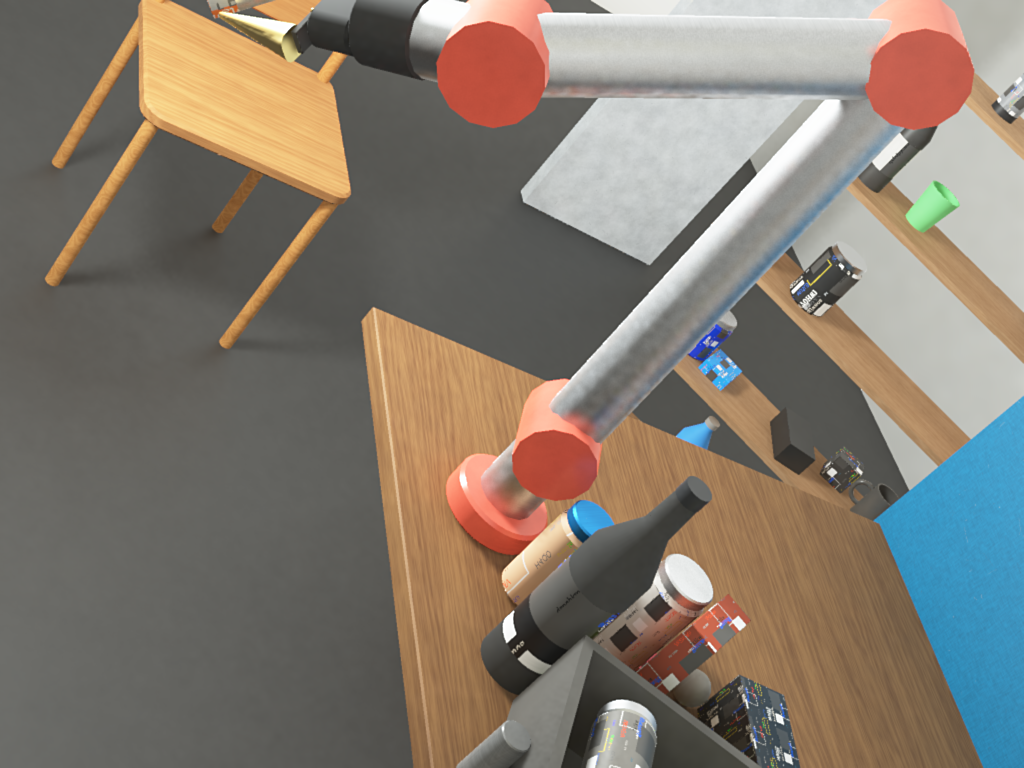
- What depth would a depth sensor at the camera report for the jar at [621, 737] (feet)?
- 4.4 feet
- If I drew a straight line from the box at [695, 645] to the bottle at [587, 590], how long would it be (feet)?
- 0.5 feet
- Is it the case that the bottle at [587, 590] is closer to the camera than pixel [180, 703]?
- yes
- Give me the range from the camera to the box at [695, 645]. [feet]
- 4.8 feet
- Give me the range from the camera to the ball at [693, 689]. [feet]
- 5.3 feet
- Estimate the distance from the camera to pixel [565, 472]. [feet]
- 5.1 feet
- Give the depth of pixel [685, 598] relative to the camera. [feet]
- 5.0 feet
- depth of pixel [573, 745]
[feet]
- 4.9 feet
